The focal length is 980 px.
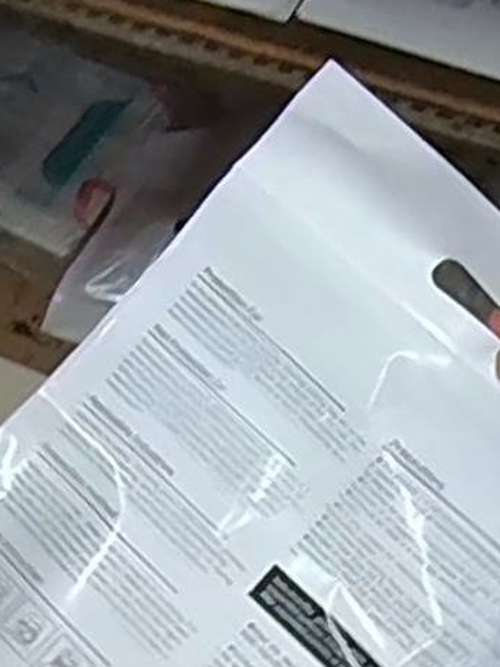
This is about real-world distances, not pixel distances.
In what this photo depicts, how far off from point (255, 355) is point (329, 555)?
10.6cm

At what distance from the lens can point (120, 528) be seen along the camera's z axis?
19.44 inches

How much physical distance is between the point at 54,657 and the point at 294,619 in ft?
0.39

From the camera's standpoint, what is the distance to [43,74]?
182.3 cm

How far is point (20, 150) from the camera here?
168.3cm

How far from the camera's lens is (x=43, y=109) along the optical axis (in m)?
1.78

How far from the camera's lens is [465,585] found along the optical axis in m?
0.48

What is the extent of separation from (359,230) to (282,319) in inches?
2.30

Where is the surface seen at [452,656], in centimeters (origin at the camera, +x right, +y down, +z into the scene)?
(9.7, 15.6, 48.2)

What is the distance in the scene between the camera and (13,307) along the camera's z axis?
5.198 feet

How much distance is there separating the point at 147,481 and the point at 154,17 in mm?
578

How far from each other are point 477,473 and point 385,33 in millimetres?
555

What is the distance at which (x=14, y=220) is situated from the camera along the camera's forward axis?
1.61 metres

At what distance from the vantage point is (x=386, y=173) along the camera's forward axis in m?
0.48

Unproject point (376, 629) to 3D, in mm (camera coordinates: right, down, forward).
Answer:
(61, 145, 484)

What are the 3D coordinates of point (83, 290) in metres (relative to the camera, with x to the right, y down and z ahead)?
(-0.275, -0.071, 1.588)

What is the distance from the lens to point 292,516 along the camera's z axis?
495 mm

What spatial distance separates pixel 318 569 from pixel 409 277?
0.15 meters
